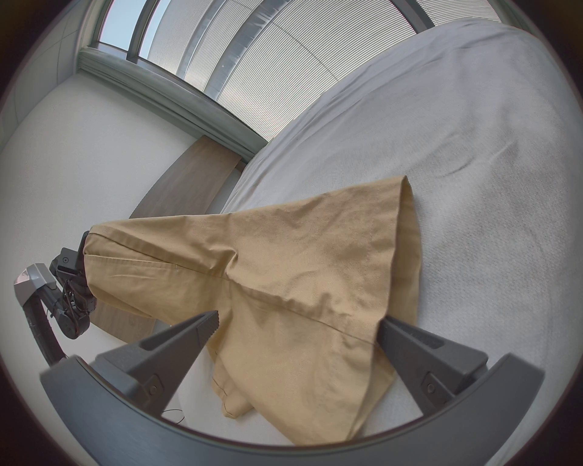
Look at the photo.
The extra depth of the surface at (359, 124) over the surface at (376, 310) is 146 millimetres.
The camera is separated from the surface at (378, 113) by 192 millimetres.
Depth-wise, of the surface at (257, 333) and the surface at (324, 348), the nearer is the surface at (324, 348).
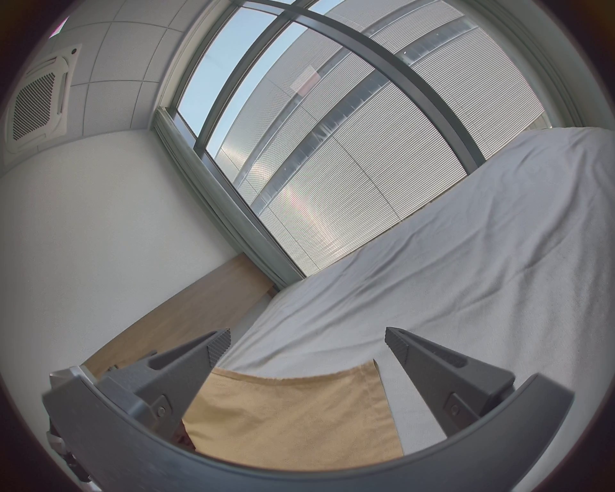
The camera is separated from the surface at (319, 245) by 1225 millimetres.
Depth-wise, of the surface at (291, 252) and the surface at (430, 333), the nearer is the surface at (430, 333).
